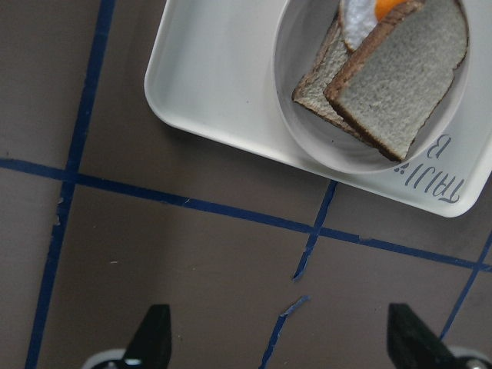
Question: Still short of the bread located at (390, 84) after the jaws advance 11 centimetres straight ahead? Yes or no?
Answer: Yes.

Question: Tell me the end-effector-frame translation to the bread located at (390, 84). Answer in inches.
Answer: Right by 4.3 inches, up by 5.0 inches, forward by 6.4 inches.

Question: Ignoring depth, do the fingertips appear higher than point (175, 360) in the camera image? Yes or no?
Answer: Yes.

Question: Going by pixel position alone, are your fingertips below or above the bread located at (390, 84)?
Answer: Below.

